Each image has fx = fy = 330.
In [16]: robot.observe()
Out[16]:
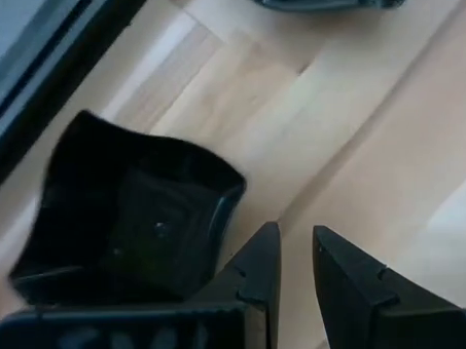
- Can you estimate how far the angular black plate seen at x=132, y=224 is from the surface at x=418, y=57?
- 6.1 inches
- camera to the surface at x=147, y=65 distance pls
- 7.2 inches
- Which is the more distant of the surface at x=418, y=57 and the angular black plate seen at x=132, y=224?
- the angular black plate seen at x=132, y=224
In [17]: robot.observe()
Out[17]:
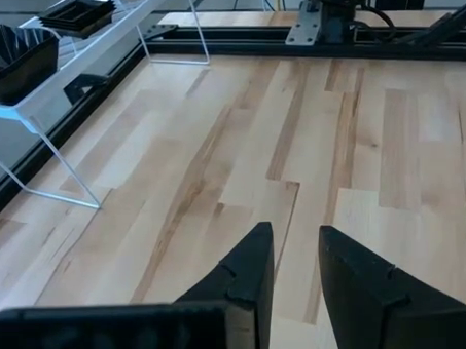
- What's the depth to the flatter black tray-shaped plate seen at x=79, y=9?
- 16.5 inches
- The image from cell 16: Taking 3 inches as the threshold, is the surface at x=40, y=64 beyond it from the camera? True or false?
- true
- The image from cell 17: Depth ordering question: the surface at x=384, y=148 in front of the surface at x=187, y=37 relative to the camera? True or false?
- true
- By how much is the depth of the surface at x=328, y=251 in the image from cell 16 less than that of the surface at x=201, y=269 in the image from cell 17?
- 9.9 inches
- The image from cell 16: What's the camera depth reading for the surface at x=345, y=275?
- 2.8 inches
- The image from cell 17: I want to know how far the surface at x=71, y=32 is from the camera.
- 15.3 inches
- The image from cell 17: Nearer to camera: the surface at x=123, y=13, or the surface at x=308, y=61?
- the surface at x=123, y=13
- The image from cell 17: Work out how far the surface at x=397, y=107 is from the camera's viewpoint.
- 17.1 inches
